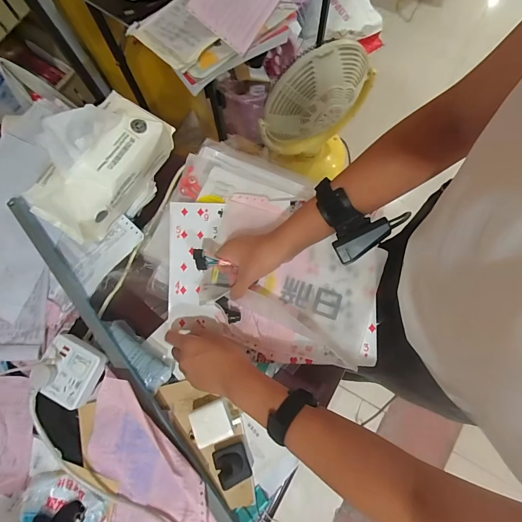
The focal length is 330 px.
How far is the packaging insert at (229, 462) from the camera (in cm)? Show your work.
Endpoints: (225, 446), (238, 484)
Actual size ~ 5.8 cm
Size in the image = sqrt((238 - 225)**2 + (484 - 446)**2) = 40 px
Depth = focal length * actual size / size in the image = 330 * 5.8 / 40 = 47.9 cm
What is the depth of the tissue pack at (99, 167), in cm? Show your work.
Endpoints: (129, 101), (49, 222)
Actual size ~ 22.4 cm
Size in the image = sqrt((129 - 49)**2 + (222 - 101)**2) = 145 px
Depth = focal length * actual size / size in the image = 330 * 22.4 / 145 = 51.0 cm
